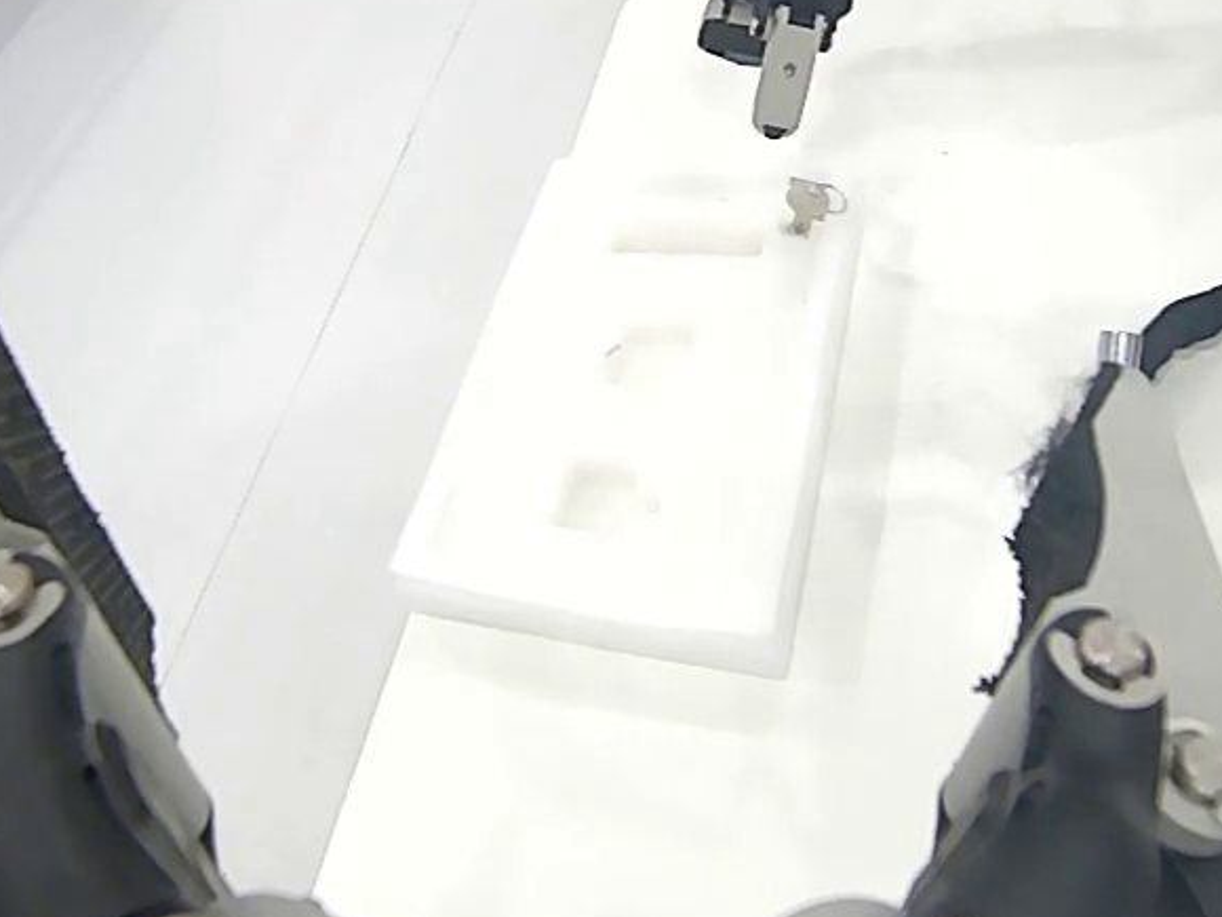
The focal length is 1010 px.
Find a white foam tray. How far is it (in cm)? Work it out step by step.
Location: (633, 443)
Endpoints: (467, 374), (823, 439)
Size in pixels = √((823 − 467)² + (439 − 374)²) = 362 px
True size ≈ 20.4 cm
Depth = focal length × true size ÷ size in pixels = 1010 × 20.4 ÷ 362 = 56.9 cm
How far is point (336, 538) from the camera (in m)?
1.360
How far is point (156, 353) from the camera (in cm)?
169.6
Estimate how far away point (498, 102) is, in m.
1.821
